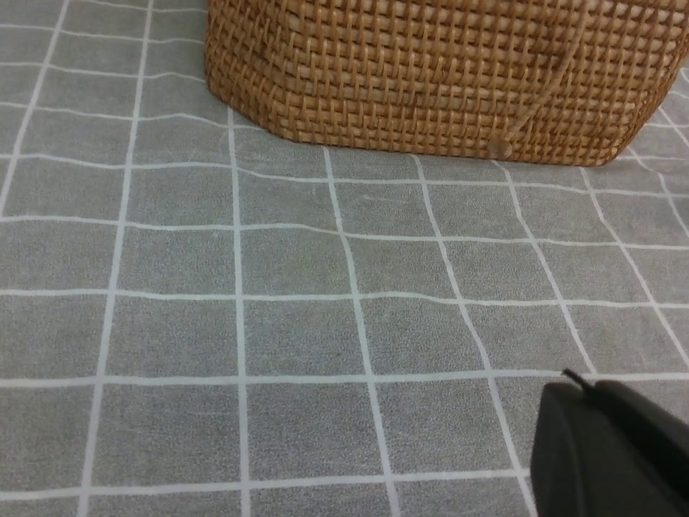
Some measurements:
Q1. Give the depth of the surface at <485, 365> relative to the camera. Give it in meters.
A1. 0.264 m

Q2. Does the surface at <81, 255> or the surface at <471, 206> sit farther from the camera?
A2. The surface at <471, 206>

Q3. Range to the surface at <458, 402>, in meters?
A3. 0.248 m

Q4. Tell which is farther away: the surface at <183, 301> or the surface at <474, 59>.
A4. The surface at <474, 59>

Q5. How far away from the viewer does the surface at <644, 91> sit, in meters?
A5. 0.345 m

